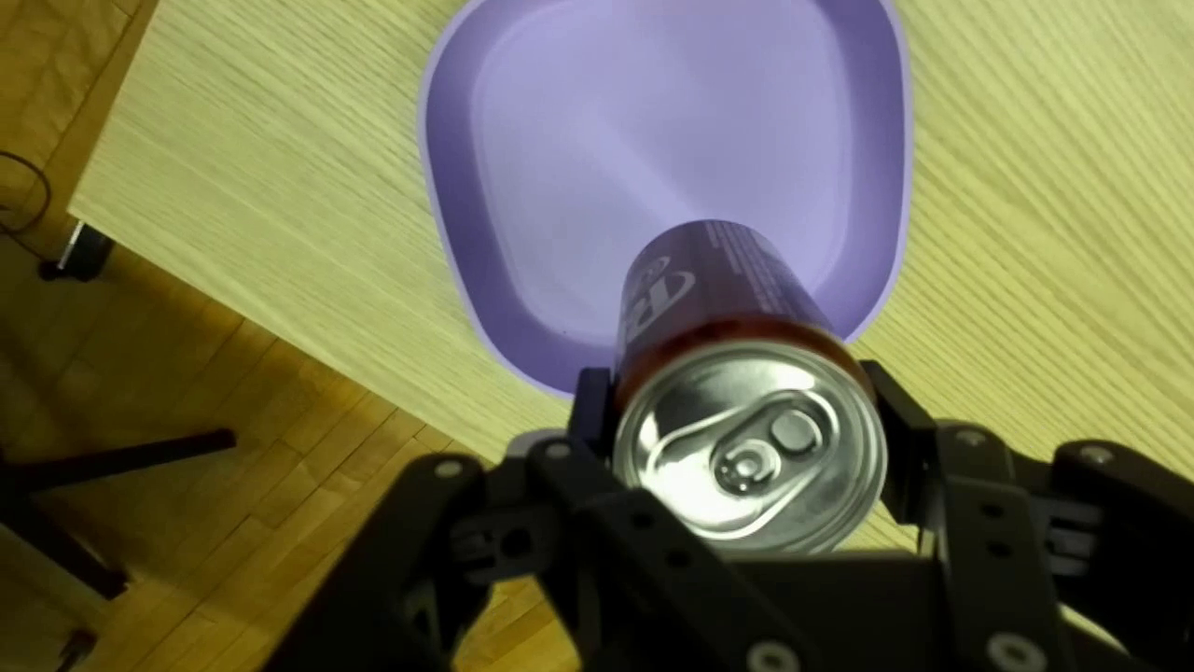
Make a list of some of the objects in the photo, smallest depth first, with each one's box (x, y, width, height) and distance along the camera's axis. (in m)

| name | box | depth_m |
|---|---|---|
| purple plastic tray | [419, 0, 493, 394] | 0.281 |
| black chair base | [0, 429, 236, 170] | 1.166 |

